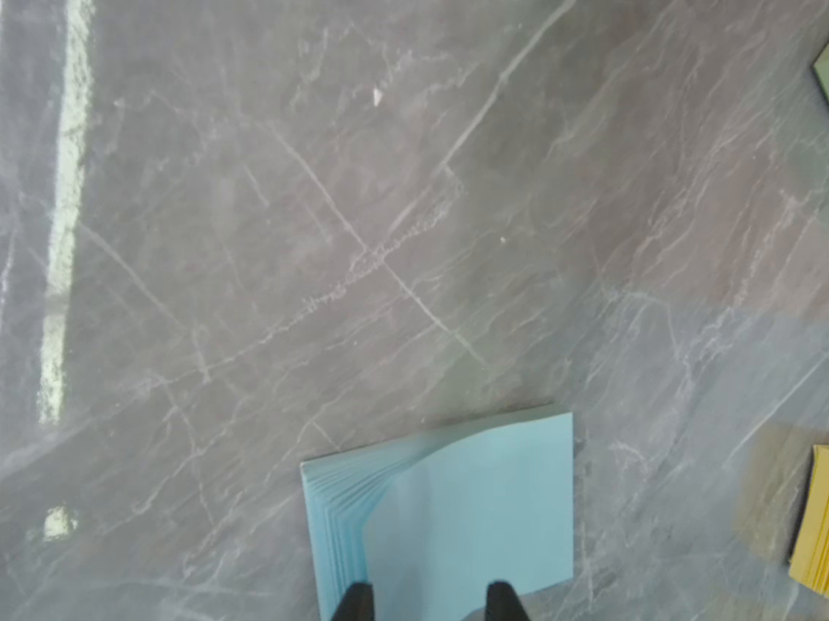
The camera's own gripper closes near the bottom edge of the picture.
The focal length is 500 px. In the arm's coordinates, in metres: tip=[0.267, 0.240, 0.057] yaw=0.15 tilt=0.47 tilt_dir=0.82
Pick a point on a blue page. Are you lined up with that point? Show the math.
Blue page: pixel (428, 577)
Spot straight below the gripper: (374, 493)
Error right in the image ≈ 0.011 m
Error up in the image ≈ -0.017 m
Image right, in the arm's axes = (cos(yaw), sin(yaw)) = (cos(0.15), sin(0.15)) = (0.989, 0.149)
Image up, in the arm's axes = (-sin(yaw), cos(yaw)) = (-0.149, 0.989)
Move = error right × image right + error up × image up = 0.011 × (0.989, 0.149) + (-0.017) × (-0.149, 0.989) = (0.013, -0.015) m
Goal = tip + move = (0.267, 0.240) + (0.013, -0.015) = (0.280, 0.225) m
Length of the move = √(0.013² + (-0.015)²) = 0.01985 m
Lined up (within 0.02 m)? 0.01985 < 0.02, so yes
